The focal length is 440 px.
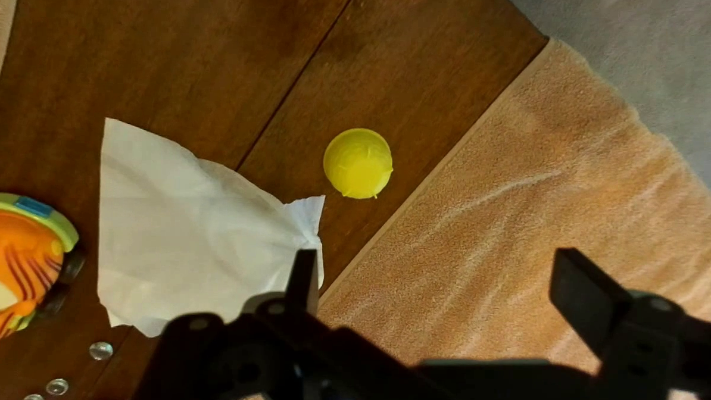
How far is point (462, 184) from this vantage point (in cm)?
40.1

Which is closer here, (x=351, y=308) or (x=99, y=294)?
(x=99, y=294)

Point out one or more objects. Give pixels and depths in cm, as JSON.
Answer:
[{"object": "crumpled white sheet", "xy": [196, 226], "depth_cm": 36.2}, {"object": "yellow dome-shaped cup", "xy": [358, 163], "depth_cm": 34.6}]

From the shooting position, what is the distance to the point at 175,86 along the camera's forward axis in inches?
13.00

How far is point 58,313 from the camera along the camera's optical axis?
0.400 meters

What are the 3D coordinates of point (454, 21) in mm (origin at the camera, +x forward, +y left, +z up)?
(340, -76, 138)

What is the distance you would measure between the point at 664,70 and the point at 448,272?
885mm

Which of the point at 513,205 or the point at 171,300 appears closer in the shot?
the point at 171,300

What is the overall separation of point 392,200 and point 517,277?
0.170 meters

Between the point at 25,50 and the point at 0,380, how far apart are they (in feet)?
1.071

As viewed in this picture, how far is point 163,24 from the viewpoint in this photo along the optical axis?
0.310m

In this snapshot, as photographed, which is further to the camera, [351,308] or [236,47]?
[351,308]

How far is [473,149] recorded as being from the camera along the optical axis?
388 mm

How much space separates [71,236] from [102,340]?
5.08 inches

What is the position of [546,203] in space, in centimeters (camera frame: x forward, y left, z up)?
(42.8, -18.6, -0.3)

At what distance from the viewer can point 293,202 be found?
0.365 meters

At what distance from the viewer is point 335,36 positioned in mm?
332

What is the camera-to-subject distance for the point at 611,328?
0.409 feet
